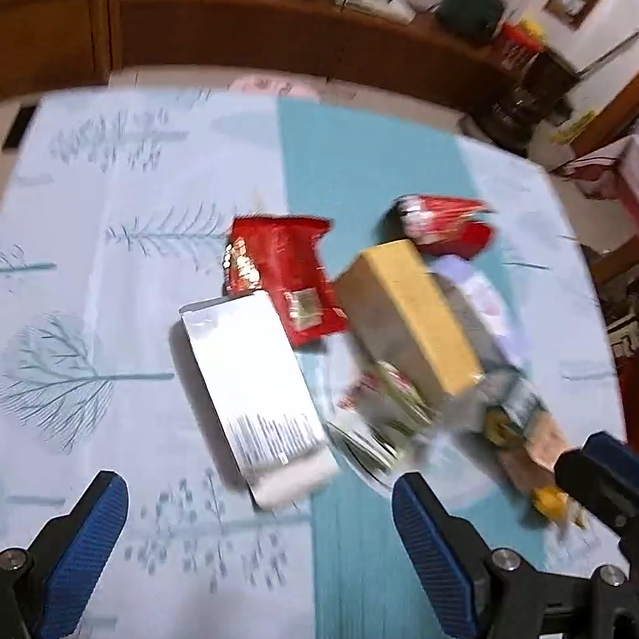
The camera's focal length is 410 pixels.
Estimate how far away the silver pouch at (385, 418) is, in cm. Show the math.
Actual span ~ 6.8 cm
Edges: (351, 453), (414, 389)
Apparent span = sqrt((414 - 351)**2 + (453 - 389)**2) = 90 px
Distance from the camera = focal length * actual span / apparent span = 410 * 6.8 / 90 = 31.0 cm
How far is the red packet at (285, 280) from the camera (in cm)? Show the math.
Actual span ~ 8.0 cm
Edges: (224, 288), (326, 275)
Apparent span = sqrt((326 - 224)**2 + (288 - 275)**2) = 103 px
Distance from the camera = focal length * actual span / apparent span = 410 * 8.0 / 103 = 31.8 cm
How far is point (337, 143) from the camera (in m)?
0.390
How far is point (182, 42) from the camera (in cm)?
122.1
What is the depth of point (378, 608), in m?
0.270
